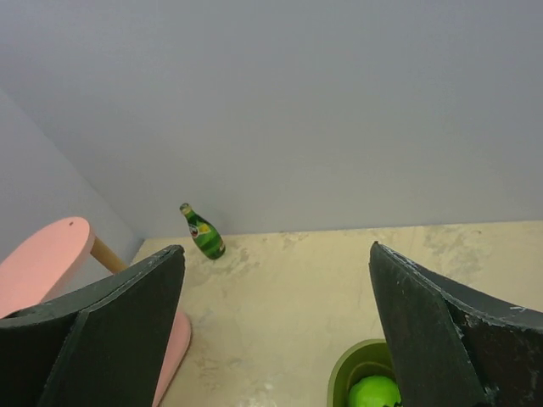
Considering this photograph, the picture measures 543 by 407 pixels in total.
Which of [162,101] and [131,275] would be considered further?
[162,101]

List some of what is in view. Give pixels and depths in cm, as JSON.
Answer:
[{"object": "green fruit", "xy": [374, 391], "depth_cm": 45.7}, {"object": "shelf", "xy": [46, 259], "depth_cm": 54.0}, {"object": "bottle", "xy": [203, 231], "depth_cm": 86.5}]

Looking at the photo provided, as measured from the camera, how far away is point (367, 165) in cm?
69.6

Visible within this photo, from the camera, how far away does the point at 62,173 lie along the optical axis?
0.894 meters

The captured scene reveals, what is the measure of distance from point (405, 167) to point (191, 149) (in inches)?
18.75

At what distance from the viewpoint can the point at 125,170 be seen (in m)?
0.889

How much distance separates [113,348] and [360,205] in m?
0.737

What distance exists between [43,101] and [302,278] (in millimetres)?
738

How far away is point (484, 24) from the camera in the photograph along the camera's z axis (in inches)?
18.51

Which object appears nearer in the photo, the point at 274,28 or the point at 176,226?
the point at 274,28

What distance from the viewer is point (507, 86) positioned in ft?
1.711

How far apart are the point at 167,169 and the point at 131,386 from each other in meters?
0.800

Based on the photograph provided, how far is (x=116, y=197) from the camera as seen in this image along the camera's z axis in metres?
0.988

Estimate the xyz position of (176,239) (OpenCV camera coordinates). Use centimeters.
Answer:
(-32.5, 9.8, 106.0)

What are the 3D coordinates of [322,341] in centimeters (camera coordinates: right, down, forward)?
(9.0, 26.7, 66.9)

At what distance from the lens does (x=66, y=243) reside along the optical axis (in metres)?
0.554

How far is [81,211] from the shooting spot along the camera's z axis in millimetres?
942
